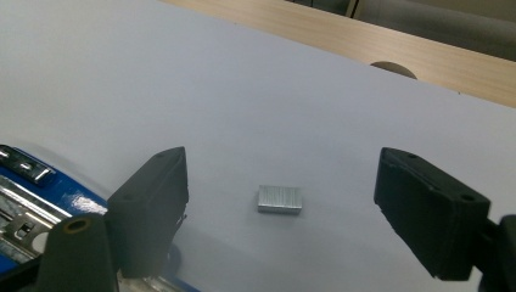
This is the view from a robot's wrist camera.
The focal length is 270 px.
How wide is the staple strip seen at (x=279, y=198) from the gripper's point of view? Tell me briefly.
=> roughly 15 millimetres
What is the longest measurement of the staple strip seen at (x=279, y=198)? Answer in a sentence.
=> It's about 24 millimetres long.
